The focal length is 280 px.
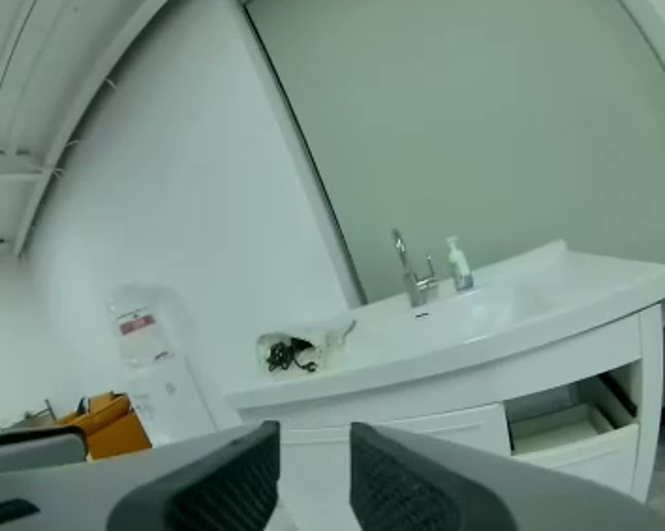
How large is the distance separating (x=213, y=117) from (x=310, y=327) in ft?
3.538

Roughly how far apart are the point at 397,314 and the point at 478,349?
475 millimetres

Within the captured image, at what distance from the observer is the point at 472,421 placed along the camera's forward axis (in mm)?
486

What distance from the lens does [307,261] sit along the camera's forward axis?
110.4 cm

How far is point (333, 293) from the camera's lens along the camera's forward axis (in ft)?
3.537

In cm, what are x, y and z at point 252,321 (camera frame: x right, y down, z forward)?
(-36.1, 25.6, 123.5)

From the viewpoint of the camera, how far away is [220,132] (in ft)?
3.898

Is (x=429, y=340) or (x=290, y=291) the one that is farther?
(x=290, y=291)

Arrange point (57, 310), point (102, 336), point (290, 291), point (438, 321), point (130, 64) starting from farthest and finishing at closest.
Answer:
point (57, 310) → point (102, 336) → point (130, 64) → point (290, 291) → point (438, 321)

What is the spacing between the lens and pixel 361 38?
107.3cm

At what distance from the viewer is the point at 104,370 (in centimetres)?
189.9

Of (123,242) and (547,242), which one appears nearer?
(547,242)

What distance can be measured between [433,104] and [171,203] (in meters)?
1.312

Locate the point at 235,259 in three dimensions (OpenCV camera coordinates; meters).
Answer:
(-0.435, -0.028, 1.232)

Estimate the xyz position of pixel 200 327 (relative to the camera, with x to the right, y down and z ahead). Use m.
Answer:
(-0.693, 0.324, 1.368)

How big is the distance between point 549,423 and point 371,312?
0.641 meters

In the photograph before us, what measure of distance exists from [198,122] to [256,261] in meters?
0.767

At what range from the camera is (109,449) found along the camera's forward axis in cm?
143.8

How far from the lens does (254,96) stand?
1108mm

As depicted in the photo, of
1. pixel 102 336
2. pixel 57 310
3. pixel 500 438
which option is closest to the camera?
pixel 500 438

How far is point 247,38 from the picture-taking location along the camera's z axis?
1150mm

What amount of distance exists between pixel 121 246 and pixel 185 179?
756 millimetres
